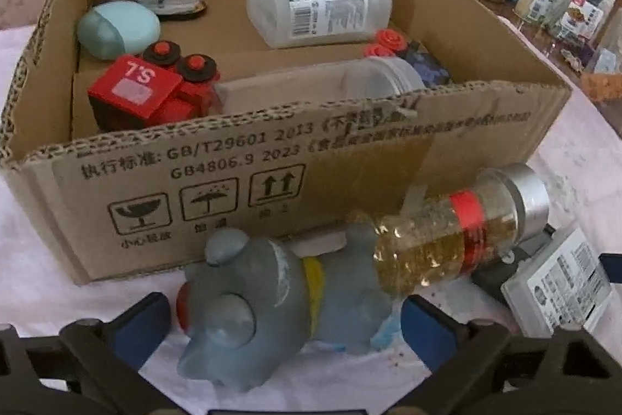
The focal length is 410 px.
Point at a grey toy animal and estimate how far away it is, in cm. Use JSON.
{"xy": [250, 305], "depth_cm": 12.3}
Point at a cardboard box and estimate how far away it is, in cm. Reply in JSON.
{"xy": [125, 201], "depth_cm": 12.2}
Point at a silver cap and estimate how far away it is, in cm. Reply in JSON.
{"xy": [527, 188], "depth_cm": 16.2}
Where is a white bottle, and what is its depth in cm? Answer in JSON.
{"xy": [317, 3], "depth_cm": 23.0}
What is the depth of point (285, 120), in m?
0.119
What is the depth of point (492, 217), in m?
0.152
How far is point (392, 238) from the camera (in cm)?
14.4
